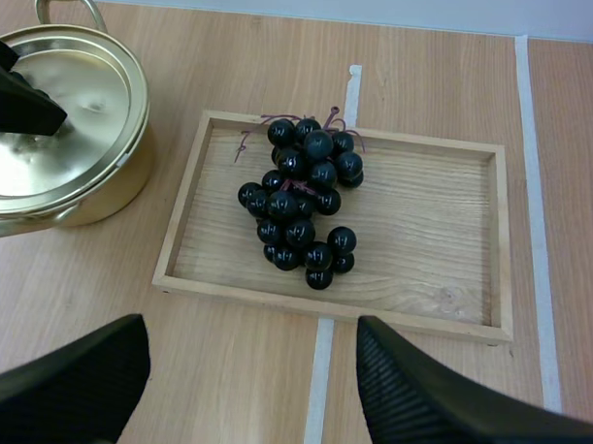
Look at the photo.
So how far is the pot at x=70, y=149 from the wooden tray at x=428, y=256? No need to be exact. around 11 inches
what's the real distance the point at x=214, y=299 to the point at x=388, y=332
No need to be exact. around 8 inches
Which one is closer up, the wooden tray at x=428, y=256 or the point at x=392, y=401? the point at x=392, y=401
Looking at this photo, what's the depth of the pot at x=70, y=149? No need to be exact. around 10 inches
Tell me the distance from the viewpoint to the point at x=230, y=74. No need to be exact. around 15 inches
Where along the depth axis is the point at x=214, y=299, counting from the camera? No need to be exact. around 11 inches
